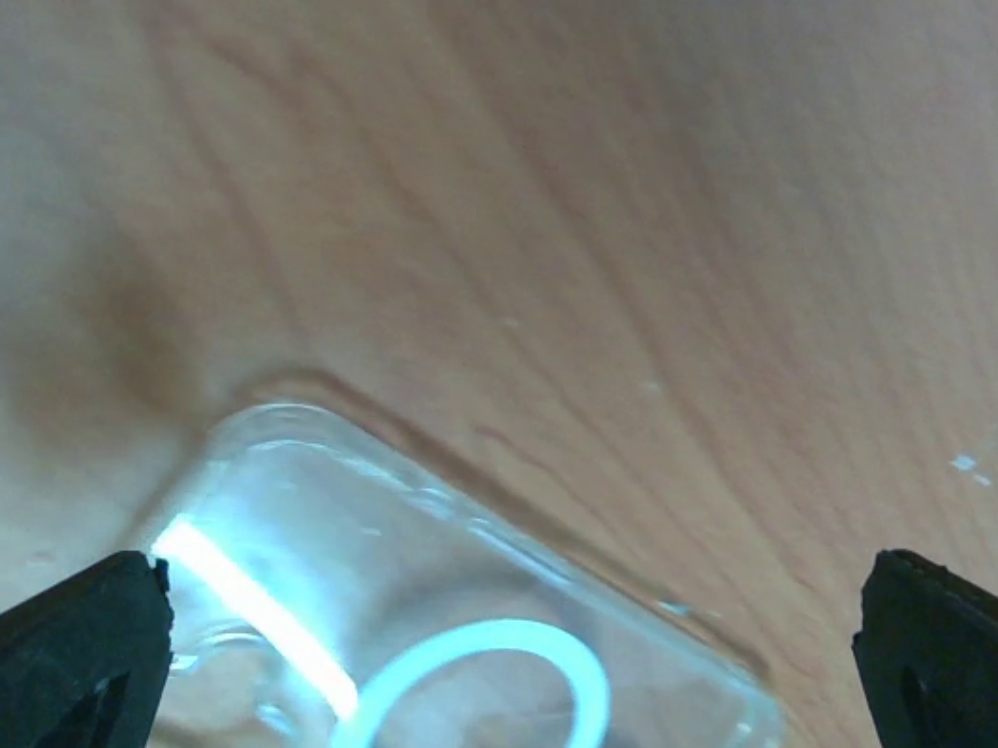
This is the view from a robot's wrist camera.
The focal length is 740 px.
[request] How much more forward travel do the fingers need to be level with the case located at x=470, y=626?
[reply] 37 millimeters.
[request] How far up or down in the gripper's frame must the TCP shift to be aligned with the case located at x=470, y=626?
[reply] Down by 45 millimeters.
